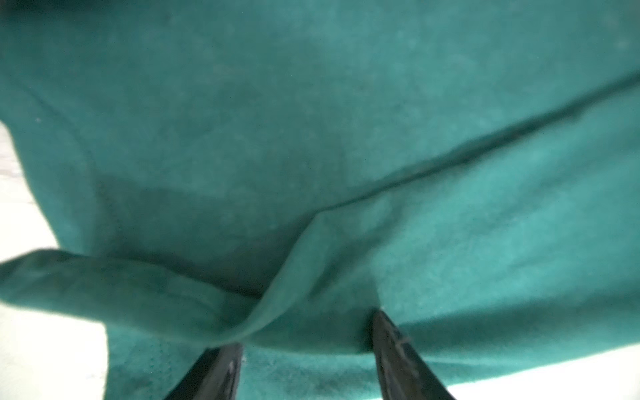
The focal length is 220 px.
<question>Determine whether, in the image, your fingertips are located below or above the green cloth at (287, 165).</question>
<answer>below</answer>
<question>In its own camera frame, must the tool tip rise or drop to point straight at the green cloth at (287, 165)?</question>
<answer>up</answer>
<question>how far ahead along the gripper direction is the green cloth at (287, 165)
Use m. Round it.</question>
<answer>roughly 0.02 m</answer>
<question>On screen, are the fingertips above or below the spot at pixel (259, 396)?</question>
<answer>above</answer>
